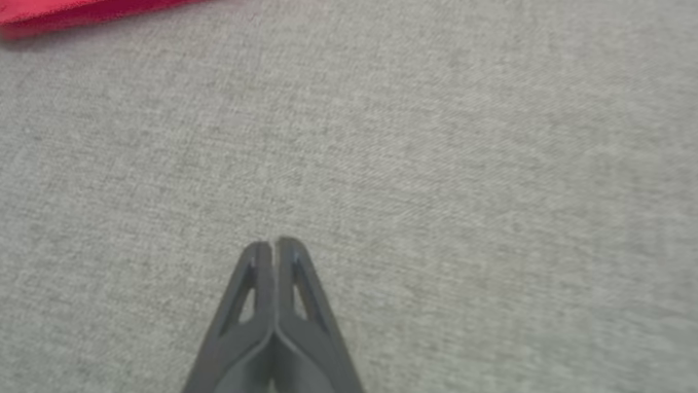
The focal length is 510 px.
Input: Is pixel 436,270 or is pixel 279,57 the farther one from the camera?
Output: pixel 279,57
Input: Can you tell how far pixel 681,39 is from the camera? Roughly is fine.
Output: 7in
Input: What distance is pixel 217,239 from the camera at? Roughly is fine.
Output: 5in
Input: Compute the depth of pixel 578,198 in camera coordinates. Roughly is fine.
Output: 5in
Input: Range to pixel 565,282? Roughly is fine.
Output: 5in
Input: Can you measure pixel 106,201 to pixel 681,39? Roughly is fine.
Output: 7in
